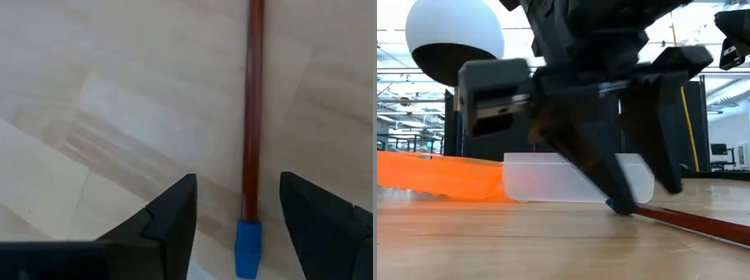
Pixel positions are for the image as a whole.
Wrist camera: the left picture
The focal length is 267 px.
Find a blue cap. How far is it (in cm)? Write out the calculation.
Location: (246, 246)
Endpoints: (234, 248), (260, 250)
Apparent size = sqrt((260 - 234)**2 + (250 - 248)**2) = 26 px
Actual size ~ 1.2 cm
Distance from the camera = focal length * actual size / apparent size = 267 * 1.2 / 26 = 12.3 cm
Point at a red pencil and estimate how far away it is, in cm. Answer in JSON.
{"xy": [254, 107], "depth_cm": 12.2}
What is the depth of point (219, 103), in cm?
13.4
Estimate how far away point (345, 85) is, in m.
0.117
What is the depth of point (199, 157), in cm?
13.7
